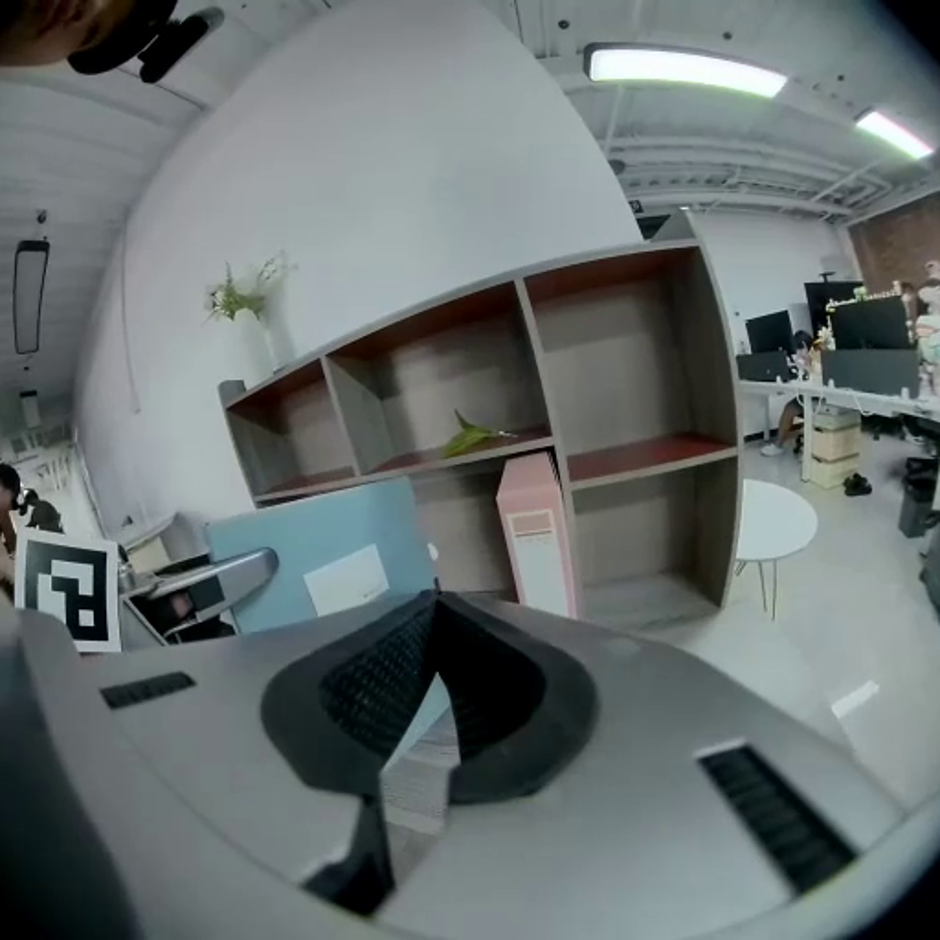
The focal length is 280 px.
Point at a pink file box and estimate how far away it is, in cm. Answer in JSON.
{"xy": [531, 503], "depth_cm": 24.3}
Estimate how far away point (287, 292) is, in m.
0.56
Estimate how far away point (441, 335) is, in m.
0.48
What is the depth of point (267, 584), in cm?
19.2
